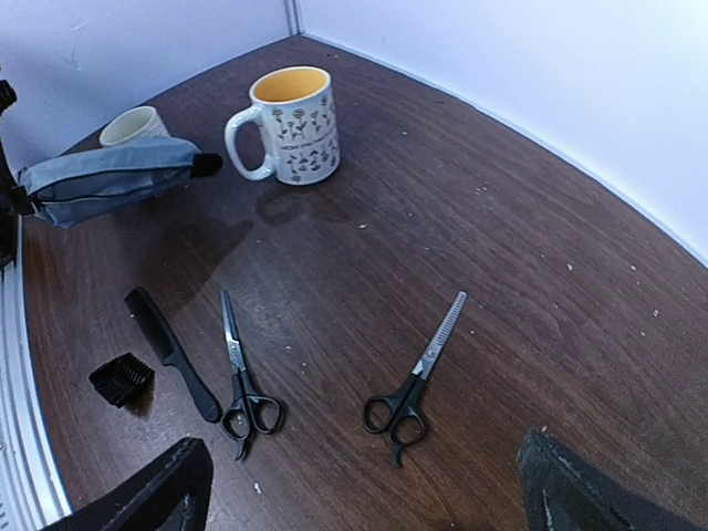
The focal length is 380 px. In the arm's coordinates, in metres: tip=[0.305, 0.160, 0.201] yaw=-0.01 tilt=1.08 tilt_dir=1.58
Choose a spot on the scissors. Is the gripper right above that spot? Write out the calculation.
Scissors: pixel (402, 406)
Where the gripper would land: (373, 495)
Error right in the picture ≈ 0.023 m
Error up in the picture ≈ 0.070 m
Picture right, in the arm's axes = (cos(yaw), sin(yaw)) = (cos(-0.01), sin(-0.01)) = (1.000, -0.010)
Picture up, in the arm's axes = (-sin(yaw), cos(yaw)) = (0.010, 1.000)
Move = error right × picture right + error up × picture up = 0.023 × (1.000, -0.010) + 0.070 × (0.010, 1.000) = (0.024, 0.070) m
Target = tip + move = (0.305, 0.160) + (0.024, 0.070) = (0.329, 0.230) m
Distance to move = √(0.024² + 0.070²) = 0.074 m
Lined up (within 0.02 m)? 0.074 ≥ 0.02, so no
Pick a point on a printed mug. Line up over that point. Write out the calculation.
Printed mug: pixel (291, 111)
Where the gripper would land: (373, 495)
Error right in the picture ≈ -0.071 m
Error up in the picture ≈ 0.321 m
Picture right, in the arm's axes = (cos(yaw), sin(yaw)) = (cos(-0.01), sin(-0.01)) = (1.000, -0.010)
Picture up, in the arm's axes = (-sin(yaw), cos(yaw)) = (0.010, 1.000)
Move = error right × picture right + error up × picture up = -0.071 × (1.000, -0.010) + 0.321 × (0.010, 1.000) = (-0.068, 0.322) m
Target = tip + move = (0.305, 0.160) + (-0.068, 0.322) = (0.237, 0.482) m
Distance to move = √((-0.068)² + 0.322²) = 0.329 m
Lined up already (within 0.02 m)? 0.329 ≥ 0.02, so no
